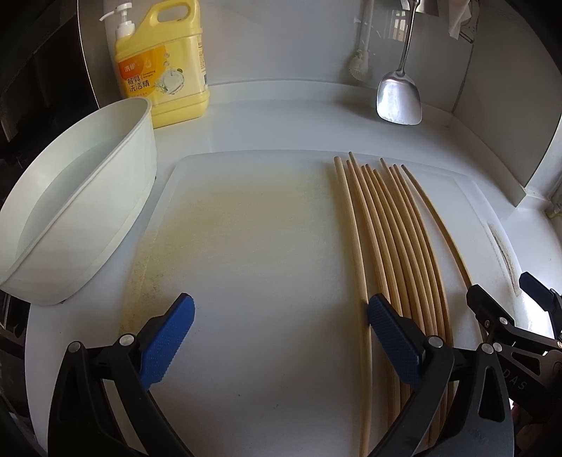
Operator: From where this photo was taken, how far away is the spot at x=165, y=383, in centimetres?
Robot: That's 9.0 centimetres.
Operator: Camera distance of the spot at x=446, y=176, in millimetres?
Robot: I'd estimate 209 millimetres.
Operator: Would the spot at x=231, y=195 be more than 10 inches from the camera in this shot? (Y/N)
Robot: N
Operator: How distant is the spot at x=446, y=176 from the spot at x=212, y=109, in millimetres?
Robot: Roughly 375 millimetres in a straight line.
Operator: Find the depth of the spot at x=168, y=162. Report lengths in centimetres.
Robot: Approximately 22.1 centimetres.
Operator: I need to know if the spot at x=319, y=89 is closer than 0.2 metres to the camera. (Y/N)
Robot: N
